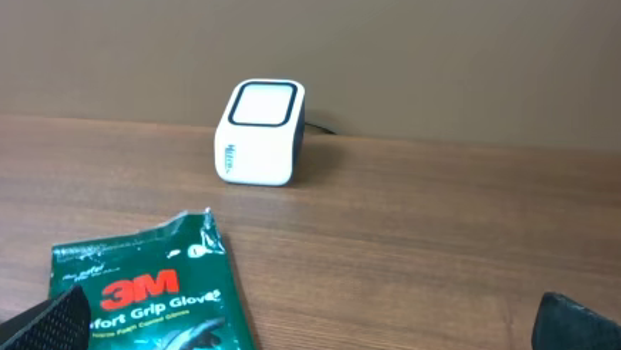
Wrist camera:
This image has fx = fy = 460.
Can you estimate how far the spot at (581, 239) is from the spot at (422, 157)? (Unit: cm) Return JSON.
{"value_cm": 20.4}
Depth to the spot at (110, 142), please. (Unit: cm) Return JSON.
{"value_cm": 63.9}
Is the spot at (331, 80) at less than 120 centimetres from the camera? Return JSON.
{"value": true}
Between the spot at (410, 337) and the spot at (422, 157), which is nearer the lens? Return JSON.
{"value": "spot at (410, 337)"}
Distance of the spot at (581, 239) from the lens? (Unit: cm) Return JSON.
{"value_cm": 42.3}
